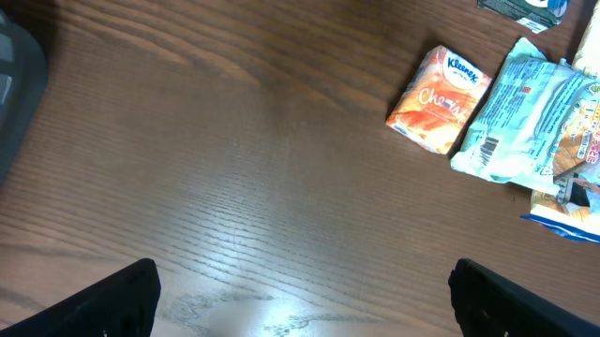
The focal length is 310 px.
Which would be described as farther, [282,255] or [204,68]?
[282,255]

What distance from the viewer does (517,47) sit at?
0.27 m

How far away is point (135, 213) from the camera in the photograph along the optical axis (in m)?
0.26

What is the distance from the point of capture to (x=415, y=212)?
28.2cm

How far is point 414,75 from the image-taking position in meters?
0.26

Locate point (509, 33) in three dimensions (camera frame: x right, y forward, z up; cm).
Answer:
(18.8, 27.3, 12.4)

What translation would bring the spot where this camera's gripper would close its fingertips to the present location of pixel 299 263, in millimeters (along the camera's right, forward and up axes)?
(-1, 182, -52)

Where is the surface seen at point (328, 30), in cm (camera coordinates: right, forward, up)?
(2.3, 26.0, 11.9)

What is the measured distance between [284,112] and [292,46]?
0.186 feet

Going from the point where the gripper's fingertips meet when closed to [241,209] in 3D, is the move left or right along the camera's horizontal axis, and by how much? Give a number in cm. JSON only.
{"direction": "left", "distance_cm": 5.2}

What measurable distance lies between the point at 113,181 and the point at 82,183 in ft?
0.08

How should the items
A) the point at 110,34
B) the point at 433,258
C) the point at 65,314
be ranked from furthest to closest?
the point at 433,258 → the point at 110,34 → the point at 65,314

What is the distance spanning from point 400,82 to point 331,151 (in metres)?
0.09

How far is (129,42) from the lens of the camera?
0.814 ft

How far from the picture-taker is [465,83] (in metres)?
0.24

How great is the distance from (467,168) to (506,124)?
1.82 inches

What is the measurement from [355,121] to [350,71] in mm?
43

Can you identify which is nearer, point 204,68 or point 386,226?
point 204,68

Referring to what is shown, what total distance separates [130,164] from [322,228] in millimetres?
175

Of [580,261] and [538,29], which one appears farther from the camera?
[580,261]

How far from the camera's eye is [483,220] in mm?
288

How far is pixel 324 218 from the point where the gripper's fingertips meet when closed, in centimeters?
18.2

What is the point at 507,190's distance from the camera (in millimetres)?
287

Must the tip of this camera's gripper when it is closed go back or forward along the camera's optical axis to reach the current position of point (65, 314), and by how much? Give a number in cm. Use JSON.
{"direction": "back", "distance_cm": 3.0}

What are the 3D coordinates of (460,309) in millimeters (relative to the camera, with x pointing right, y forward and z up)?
(46, 87, -40)

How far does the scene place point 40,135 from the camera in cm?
24.9

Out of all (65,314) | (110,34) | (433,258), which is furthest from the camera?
(433,258)
